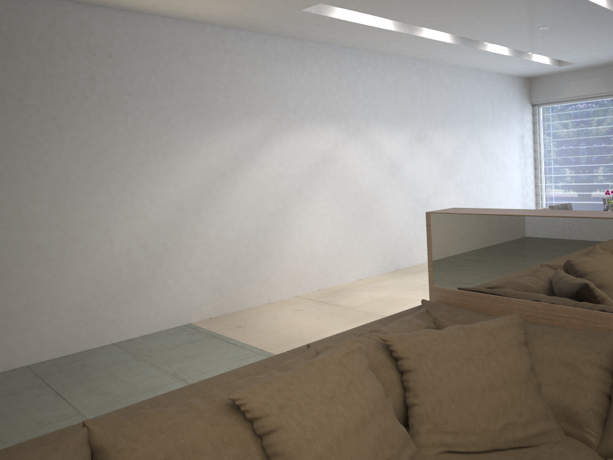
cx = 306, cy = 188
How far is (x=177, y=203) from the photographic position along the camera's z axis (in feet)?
14.1

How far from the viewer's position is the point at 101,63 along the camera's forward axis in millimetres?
3914

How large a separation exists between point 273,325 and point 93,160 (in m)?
1.86

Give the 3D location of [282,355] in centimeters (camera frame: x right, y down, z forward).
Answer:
(-8, 54, 170)

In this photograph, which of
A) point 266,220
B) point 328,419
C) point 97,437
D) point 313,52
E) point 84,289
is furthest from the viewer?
point 313,52

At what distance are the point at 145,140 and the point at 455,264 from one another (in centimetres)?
278

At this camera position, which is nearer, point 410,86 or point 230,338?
point 230,338

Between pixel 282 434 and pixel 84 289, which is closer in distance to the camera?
pixel 282 434

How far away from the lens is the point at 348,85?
566 centimetres

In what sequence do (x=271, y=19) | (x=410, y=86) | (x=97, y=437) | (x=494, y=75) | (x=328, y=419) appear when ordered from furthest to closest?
(x=494, y=75) → (x=410, y=86) → (x=271, y=19) → (x=328, y=419) → (x=97, y=437)

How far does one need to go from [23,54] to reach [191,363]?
235cm

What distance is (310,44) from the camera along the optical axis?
5.31 metres

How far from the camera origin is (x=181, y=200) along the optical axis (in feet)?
14.2

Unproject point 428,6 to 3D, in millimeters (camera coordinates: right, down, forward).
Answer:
(995, -1485, 4321)

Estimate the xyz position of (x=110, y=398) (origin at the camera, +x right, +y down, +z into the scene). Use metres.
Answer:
(-1.09, 1.17, 2.95)

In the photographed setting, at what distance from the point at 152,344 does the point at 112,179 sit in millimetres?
1256

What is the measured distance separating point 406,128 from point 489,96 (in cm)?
204

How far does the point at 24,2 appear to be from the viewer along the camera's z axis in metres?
3.57

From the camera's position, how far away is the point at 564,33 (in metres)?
5.53

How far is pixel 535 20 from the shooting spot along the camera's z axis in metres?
4.92

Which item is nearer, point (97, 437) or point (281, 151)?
point (97, 437)

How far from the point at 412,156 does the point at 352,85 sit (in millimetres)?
1260

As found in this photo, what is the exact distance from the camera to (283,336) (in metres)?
3.90
